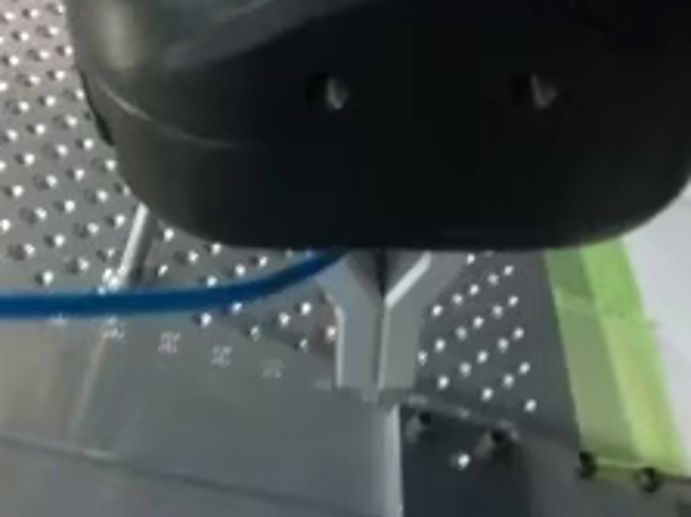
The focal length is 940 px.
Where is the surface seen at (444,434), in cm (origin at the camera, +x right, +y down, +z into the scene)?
(3.7, 6.6, 35.2)

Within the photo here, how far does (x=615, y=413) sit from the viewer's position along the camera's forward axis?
0.406 meters

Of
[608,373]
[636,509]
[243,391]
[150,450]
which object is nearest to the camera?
[150,450]

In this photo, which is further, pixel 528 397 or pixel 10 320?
pixel 528 397

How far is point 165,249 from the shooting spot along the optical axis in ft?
1.218

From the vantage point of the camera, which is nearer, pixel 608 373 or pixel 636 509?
pixel 636 509

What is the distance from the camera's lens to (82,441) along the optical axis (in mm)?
297

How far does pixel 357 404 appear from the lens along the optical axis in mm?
353

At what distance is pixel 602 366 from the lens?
0.424 metres

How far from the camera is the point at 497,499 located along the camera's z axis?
0.342 meters

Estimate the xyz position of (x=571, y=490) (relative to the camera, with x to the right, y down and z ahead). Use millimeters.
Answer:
(87, 90, 364)

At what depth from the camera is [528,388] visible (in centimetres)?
39.5

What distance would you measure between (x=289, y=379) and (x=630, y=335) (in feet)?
0.601

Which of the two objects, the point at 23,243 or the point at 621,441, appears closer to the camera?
the point at 23,243

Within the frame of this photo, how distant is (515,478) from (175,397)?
0.132 meters

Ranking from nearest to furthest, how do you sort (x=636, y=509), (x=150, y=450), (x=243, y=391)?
1. (x=150, y=450)
2. (x=243, y=391)
3. (x=636, y=509)

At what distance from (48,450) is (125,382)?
39mm

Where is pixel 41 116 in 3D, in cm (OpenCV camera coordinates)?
(-12.8, -6.0, 39.8)

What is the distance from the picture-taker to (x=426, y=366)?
1.249 feet

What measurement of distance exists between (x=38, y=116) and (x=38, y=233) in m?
0.070

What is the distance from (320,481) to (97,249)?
12.3 centimetres

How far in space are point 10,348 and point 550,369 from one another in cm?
22.4

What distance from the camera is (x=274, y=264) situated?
0.388m
